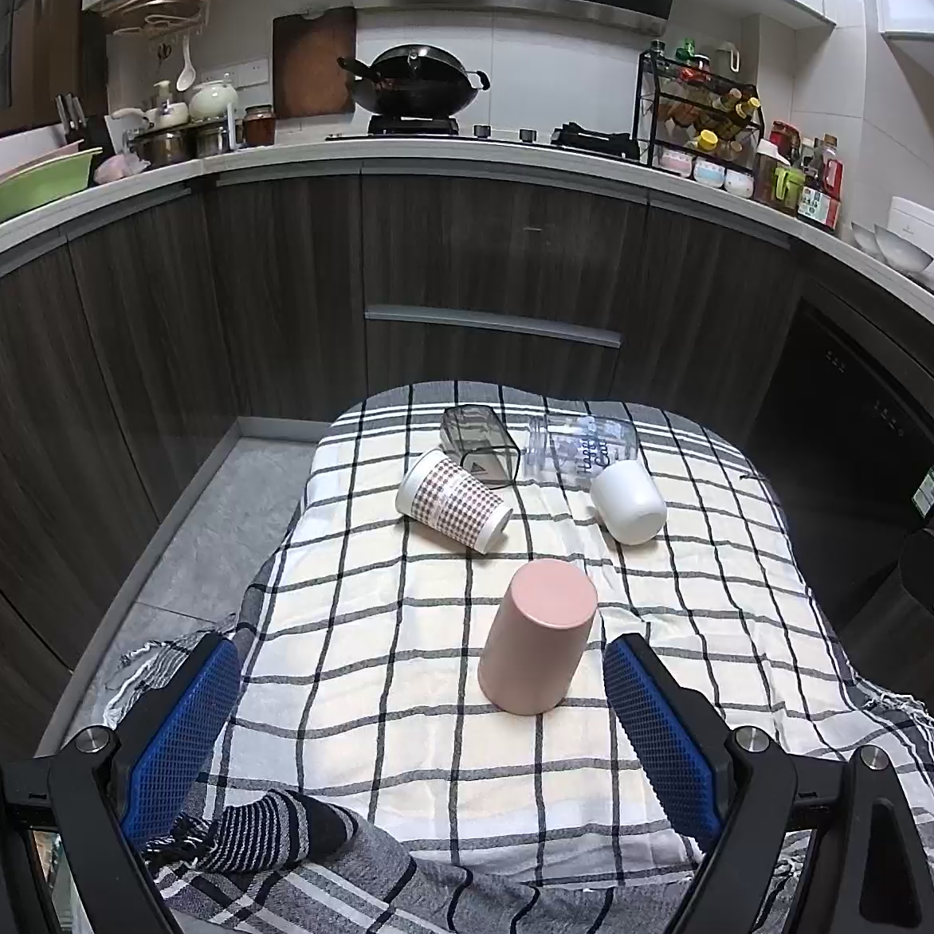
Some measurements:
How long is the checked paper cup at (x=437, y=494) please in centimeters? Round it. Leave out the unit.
10

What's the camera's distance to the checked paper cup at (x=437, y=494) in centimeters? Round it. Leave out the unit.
44

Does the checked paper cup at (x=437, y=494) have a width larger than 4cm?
yes

